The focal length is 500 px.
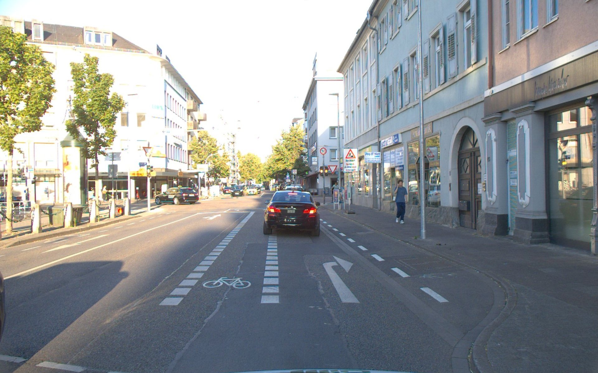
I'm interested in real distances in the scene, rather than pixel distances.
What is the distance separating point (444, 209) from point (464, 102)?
13.0 ft

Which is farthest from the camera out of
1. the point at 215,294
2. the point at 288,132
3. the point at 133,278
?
the point at 288,132

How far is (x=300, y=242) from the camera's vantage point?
49.3 feet

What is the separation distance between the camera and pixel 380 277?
29.7 feet

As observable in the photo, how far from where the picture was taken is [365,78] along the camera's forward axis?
111ft

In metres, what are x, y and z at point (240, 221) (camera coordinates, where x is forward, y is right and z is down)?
(24.17, -3.07, 1.75)

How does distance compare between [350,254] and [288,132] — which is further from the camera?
[288,132]

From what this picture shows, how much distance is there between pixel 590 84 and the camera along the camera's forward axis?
9889mm

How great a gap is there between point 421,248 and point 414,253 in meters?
0.98

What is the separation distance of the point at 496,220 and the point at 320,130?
2323 inches

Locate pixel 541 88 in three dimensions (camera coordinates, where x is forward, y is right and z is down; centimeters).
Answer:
(1159, 547, -210)

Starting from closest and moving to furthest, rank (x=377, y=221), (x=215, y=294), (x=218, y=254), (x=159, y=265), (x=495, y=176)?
(x=215, y=294) < (x=159, y=265) < (x=218, y=254) < (x=495, y=176) < (x=377, y=221)

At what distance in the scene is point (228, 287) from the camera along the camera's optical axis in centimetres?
798

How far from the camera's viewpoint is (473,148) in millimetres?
16430

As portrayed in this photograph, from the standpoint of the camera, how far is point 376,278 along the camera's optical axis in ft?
29.3

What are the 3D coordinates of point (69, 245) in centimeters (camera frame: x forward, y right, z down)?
(1595, -744, 188)

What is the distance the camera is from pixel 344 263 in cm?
1070

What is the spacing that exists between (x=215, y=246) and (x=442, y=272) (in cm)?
669

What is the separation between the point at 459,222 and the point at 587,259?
8339 millimetres

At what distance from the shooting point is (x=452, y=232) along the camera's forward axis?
15675 mm

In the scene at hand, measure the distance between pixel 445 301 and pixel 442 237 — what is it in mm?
7389

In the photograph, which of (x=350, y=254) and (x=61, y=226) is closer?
(x=350, y=254)

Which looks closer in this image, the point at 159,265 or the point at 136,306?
the point at 136,306
